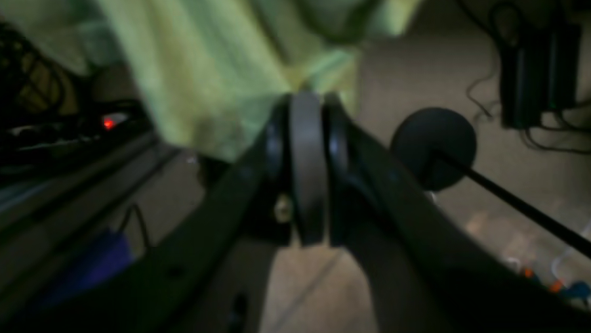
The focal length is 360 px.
Query: Find the distance between the point at column 103, row 307 and the point at column 492, row 222. Report lengths in cm. Answer in JSON.
Result: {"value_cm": 114.7}
Query: farther from camera: the point at column 103, row 307 or the point at column 412, row 160? Answer in JSON.
Result: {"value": "point at column 412, row 160"}
Query: please estimate depth for the point at column 231, row 211
Report lengths in cm. Answer in JSON.
Result: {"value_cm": 7.4}
Query: I'd like the distance from the camera to the point at column 504, row 152. Report lengths in cm. Answer in JSON.
Result: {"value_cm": 97.1}
Query: How long would a straight line from the point at column 497, row 209 to the point at column 493, row 123 be, in cm? Answer in JSON.
Result: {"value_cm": 25.4}
Query: is the point at column 497, row 209 further away than 40 cm from cam
Answer in JSON.
Result: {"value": true}
